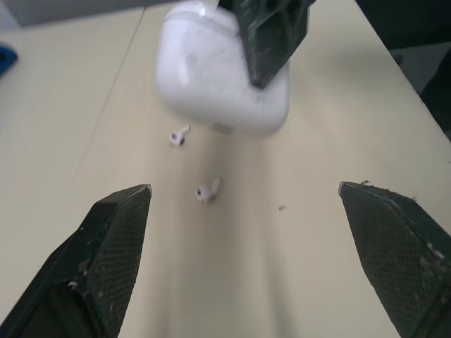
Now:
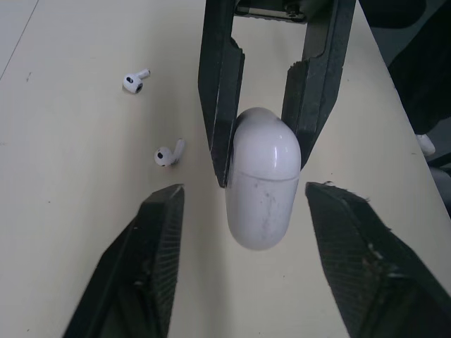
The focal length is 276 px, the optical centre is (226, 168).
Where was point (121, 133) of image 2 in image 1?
[169, 179]
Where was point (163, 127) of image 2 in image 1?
[201, 170]
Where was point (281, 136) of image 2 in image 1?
moved
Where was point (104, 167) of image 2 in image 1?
[157, 207]
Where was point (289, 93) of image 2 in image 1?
on the gripper
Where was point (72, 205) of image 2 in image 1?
hidden
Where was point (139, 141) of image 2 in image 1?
[183, 184]
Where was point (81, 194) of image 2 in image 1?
hidden
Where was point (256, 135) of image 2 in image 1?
moved
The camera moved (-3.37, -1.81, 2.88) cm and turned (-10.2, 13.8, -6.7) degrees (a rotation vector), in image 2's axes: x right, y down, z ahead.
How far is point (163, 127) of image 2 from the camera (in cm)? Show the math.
Match in image 1: (201, 170)
Lens distortion: small
Without the rotation = (201, 170) rotated by (10.2, -13.8, 6.7) degrees = (133, 112)
Shift in x = 133 - 163 = -30 px
Pixels from centre = 133 - 226 = -93 px
Depth = (focal length * move right - pixels from centre * move ahead) / shift = (276 * (-3.37) - (-93) * 2.88) / (-30) = (-930.12 - (-267.84)) / (-30) = -662.28 / (-30) = 22.1 cm
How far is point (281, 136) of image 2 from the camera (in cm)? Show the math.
Match in image 1: it moved, so can't triangulate
Estimated depth: about 8.4 cm
